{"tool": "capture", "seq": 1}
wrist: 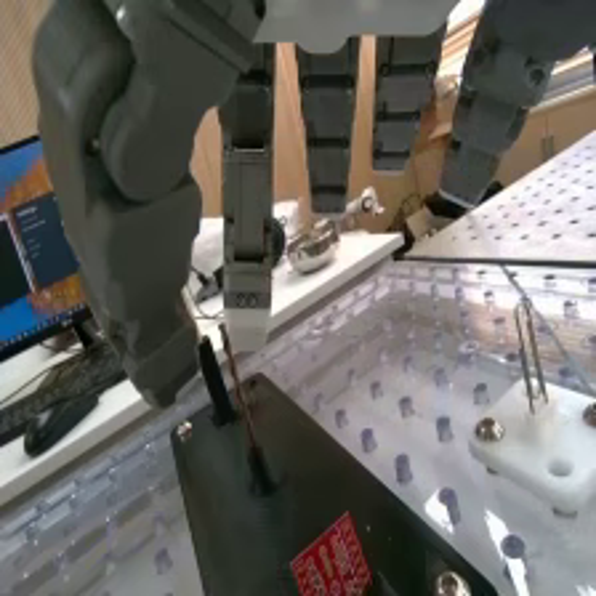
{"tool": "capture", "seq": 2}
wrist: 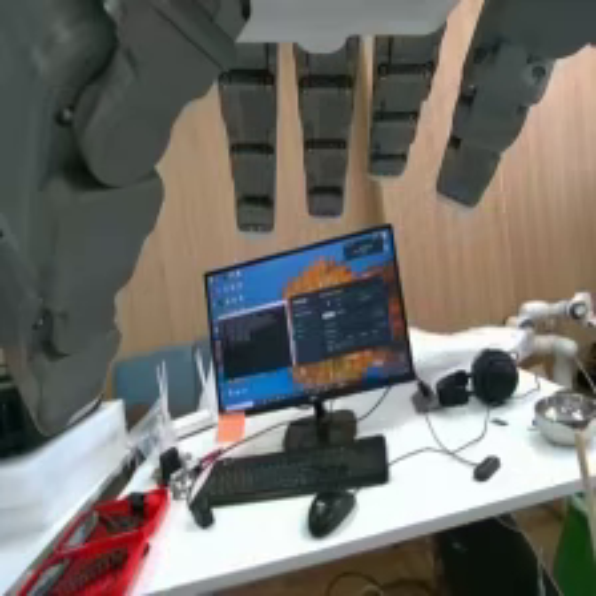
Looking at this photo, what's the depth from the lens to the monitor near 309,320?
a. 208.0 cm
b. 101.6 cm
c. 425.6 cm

b

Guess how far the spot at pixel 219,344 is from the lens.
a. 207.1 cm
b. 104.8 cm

b

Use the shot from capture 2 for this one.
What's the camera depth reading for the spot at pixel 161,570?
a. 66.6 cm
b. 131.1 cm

a

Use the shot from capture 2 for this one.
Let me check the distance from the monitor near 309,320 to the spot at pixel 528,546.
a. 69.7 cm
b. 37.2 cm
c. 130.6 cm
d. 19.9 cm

a

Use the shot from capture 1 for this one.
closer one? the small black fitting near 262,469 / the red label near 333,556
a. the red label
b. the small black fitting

a

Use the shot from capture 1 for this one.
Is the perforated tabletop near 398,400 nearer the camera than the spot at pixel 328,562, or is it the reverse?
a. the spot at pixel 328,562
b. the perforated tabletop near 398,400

a

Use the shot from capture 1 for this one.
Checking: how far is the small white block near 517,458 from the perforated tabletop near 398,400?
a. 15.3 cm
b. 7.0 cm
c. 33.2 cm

b

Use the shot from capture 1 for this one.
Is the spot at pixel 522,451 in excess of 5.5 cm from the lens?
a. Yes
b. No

a

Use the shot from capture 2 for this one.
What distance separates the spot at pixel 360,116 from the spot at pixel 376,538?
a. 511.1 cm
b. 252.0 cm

b

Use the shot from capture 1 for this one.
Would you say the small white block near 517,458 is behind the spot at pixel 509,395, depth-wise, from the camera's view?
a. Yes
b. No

b

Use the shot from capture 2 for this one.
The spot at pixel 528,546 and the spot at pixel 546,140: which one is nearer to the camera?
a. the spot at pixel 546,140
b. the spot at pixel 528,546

b

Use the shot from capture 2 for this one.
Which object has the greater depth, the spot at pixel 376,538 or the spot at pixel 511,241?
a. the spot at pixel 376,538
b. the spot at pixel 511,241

b

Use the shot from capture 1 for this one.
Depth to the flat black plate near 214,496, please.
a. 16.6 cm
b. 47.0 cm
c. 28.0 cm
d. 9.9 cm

a

